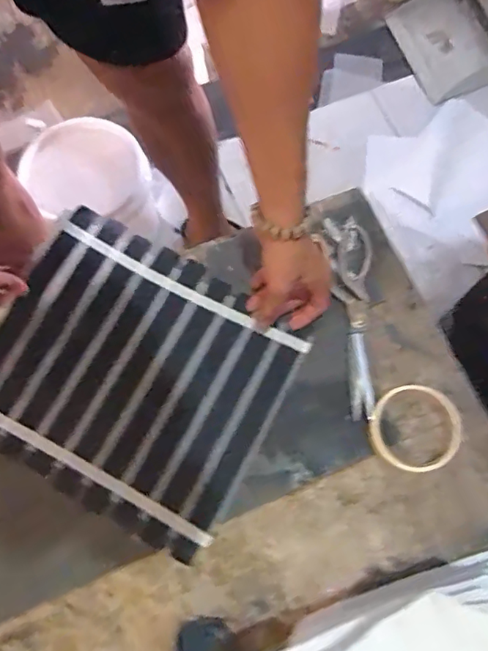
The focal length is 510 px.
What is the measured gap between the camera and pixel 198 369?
1.946 ft

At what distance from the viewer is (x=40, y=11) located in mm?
568

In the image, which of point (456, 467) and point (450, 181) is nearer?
point (456, 467)

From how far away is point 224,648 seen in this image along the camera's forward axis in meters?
0.49

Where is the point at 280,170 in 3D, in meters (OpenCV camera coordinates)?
(0.031, -0.130, 0.430)

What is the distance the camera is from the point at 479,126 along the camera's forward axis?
3.525ft

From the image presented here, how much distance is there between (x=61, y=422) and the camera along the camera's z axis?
0.57 meters

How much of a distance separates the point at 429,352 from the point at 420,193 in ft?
1.89

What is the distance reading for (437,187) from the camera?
103.4 cm

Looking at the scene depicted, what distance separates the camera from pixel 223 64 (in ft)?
1.28

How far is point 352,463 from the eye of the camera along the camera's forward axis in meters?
0.54

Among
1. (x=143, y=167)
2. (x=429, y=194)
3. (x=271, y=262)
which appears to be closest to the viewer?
(x=271, y=262)

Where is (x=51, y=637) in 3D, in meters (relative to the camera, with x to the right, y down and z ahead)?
(-0.185, 0.302, 0.511)

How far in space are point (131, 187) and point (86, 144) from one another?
123 mm

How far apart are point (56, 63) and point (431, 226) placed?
1034 millimetres

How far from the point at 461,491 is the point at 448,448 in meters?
0.05

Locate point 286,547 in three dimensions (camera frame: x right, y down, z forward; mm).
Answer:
(44, 227, 525)

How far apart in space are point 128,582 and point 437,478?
33.4 cm

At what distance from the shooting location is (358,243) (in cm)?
61.0

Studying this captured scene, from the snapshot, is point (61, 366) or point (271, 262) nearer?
point (271, 262)

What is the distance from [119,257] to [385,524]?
41.5cm

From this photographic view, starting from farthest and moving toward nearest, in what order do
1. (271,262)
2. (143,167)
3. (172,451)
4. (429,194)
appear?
(429,194) > (143,167) > (172,451) > (271,262)

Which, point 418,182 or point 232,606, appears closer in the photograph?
point 232,606
